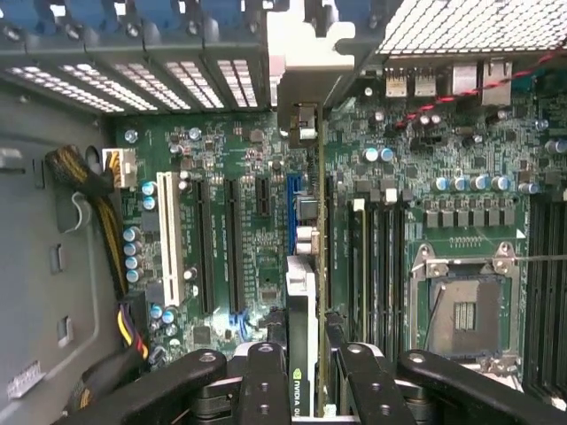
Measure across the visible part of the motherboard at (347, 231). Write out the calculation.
True span ~ 27.2 cm
Opposite edges: (124, 238), (529, 226)
Span in the image = sqrt((529 - 124)**2 + (238 - 226)**2) = 405 px
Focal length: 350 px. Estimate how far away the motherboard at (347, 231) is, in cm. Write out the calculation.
Distance = focal length * true span / span in the image = 350 * 27.2 / 405 = 23.5 cm
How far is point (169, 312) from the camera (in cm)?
23.1
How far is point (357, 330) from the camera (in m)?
0.24
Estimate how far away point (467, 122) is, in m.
0.23
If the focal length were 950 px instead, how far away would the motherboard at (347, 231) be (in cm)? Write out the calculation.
Distance = focal length * true span / span in the image = 950 * 27.2 / 405 = 63.8 cm
